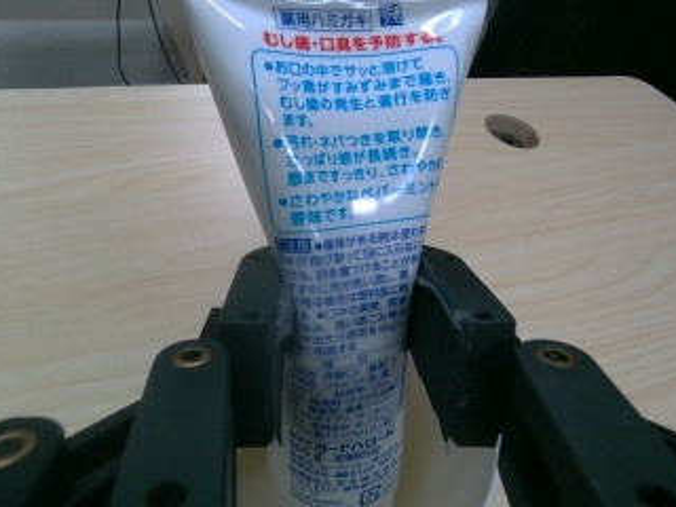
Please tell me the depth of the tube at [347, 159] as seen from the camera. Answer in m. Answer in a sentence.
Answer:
The camera sees the tube at [347, 159] at a depth of 0.084 m.
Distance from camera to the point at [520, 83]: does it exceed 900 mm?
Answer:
nope
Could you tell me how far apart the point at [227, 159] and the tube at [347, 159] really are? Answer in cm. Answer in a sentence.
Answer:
The straight-line distance between the point at [227, 159] and the tube at [347, 159] is 23.7 cm.
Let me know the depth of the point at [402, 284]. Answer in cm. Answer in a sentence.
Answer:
Measured from the camera, the point at [402, 284] is 9.1 cm away.
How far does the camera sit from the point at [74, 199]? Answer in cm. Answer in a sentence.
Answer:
The distance between the lens and the point at [74, 199] is 25.3 cm.
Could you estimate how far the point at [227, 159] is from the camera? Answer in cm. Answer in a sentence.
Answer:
The range from the camera to the point at [227, 159] is 30.3 cm.
